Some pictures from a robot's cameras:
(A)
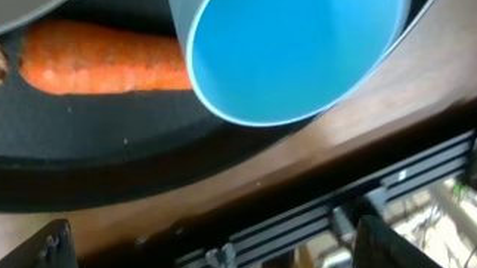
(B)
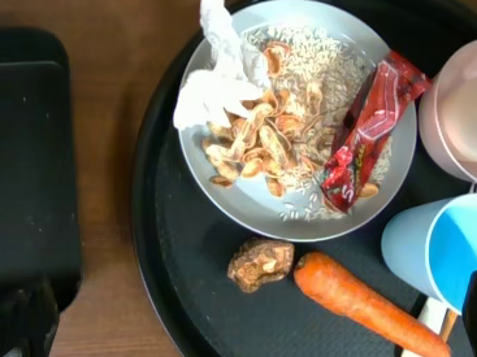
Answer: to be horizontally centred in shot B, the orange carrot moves left.
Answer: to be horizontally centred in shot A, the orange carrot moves right.
